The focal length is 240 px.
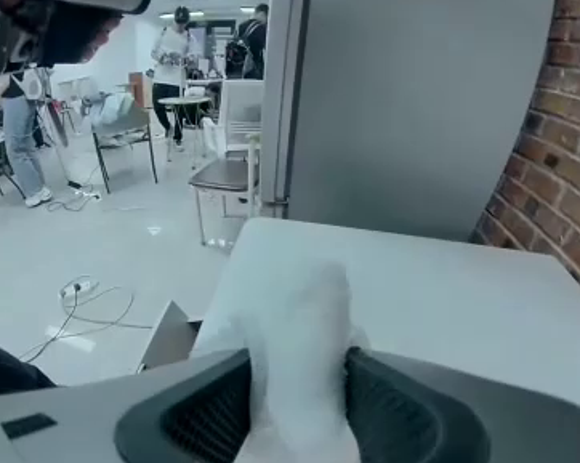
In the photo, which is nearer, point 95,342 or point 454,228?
point 454,228

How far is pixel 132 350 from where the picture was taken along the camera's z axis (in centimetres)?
84.9

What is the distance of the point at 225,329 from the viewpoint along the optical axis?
20.9 centimetres

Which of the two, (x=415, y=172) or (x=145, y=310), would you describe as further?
(x=145, y=310)

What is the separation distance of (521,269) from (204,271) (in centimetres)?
128.0

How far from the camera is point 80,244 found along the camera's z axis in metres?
1.29

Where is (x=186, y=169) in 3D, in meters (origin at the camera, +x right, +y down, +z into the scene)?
(-1.032, -0.623, 2.299)

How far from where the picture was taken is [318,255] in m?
0.30

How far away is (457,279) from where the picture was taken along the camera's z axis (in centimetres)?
28.4

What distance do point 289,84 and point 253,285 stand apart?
0.33m

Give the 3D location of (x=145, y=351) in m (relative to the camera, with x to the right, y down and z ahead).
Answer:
(-0.233, 0.191, 0.335)

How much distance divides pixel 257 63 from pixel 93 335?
2448 mm

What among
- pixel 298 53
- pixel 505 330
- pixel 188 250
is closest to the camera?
pixel 505 330

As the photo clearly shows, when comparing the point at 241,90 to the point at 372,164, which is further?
the point at 241,90

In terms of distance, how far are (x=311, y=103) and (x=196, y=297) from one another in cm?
102.8

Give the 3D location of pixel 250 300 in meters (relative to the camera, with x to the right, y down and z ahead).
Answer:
(-0.040, 0.070, 0.240)

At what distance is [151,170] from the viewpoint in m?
2.22

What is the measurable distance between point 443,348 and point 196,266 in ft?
4.16

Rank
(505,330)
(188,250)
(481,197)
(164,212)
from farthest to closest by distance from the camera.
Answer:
(164,212), (188,250), (481,197), (505,330)

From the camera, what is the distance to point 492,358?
19.0 centimetres

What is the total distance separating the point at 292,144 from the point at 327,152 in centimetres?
6.9

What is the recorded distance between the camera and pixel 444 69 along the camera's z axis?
0.34 metres

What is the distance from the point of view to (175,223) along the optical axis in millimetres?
1572
